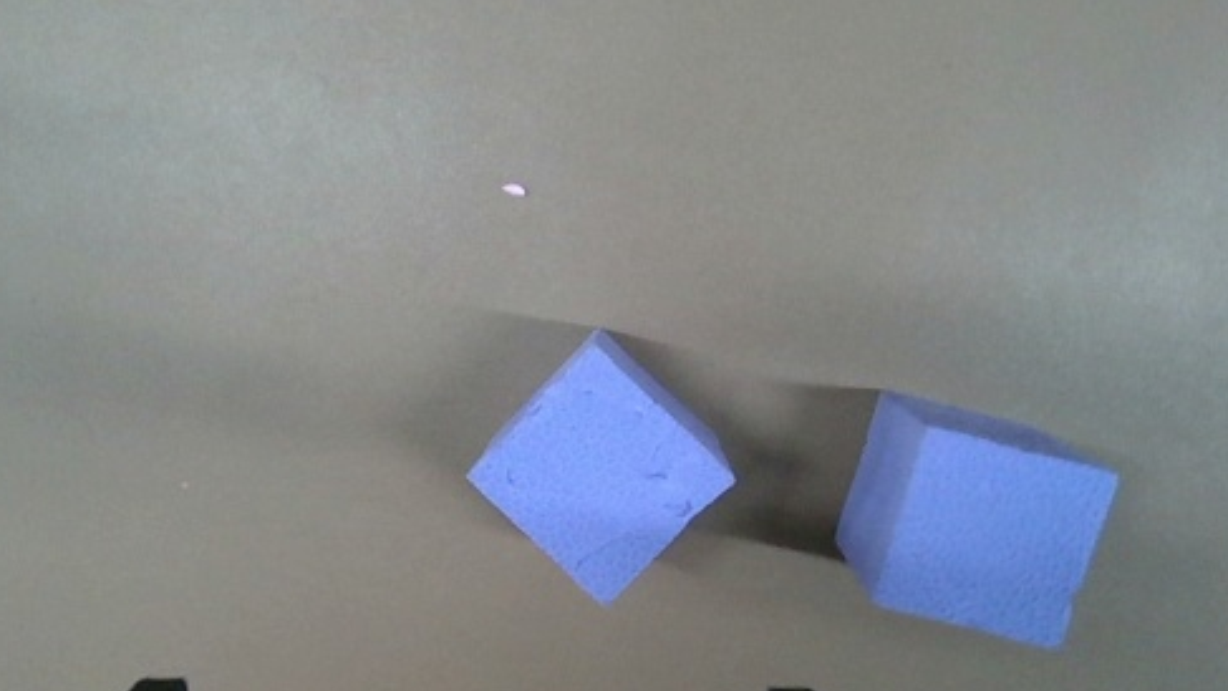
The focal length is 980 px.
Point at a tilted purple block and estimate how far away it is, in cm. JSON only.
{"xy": [601, 467], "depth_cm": 30.3}
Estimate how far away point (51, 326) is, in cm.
37.7
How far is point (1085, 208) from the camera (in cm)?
33.7
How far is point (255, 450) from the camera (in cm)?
37.7
